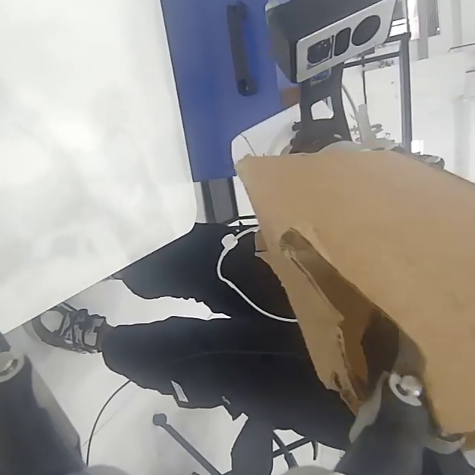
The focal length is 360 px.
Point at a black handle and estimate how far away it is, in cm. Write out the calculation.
Pixel: (236, 14)
Edges: (235, 3), (247, 95)
Apparent size = sqrt((247 - 235)**2 + (95 - 3)**2) = 93 px
True size ~ 14.6 cm
Depth = focal length * true size / apparent size = 360 * 14.6 / 93 = 56.5 cm
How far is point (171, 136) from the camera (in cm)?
57.7
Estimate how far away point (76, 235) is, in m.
0.40
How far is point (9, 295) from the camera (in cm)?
32.1
